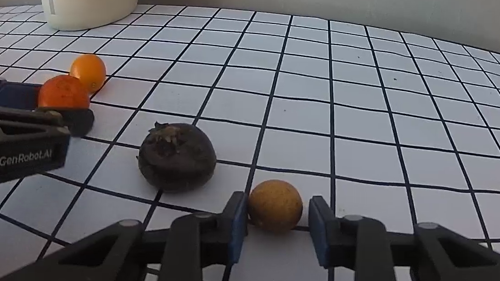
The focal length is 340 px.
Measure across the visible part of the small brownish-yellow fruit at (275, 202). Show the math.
True size ~ 2.4 cm
Opposite edges: (275, 179), (275, 232)
Apparent size = 232 - 179 = 53 px
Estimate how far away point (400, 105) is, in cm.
27.6
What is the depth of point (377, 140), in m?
0.235
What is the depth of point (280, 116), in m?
0.249
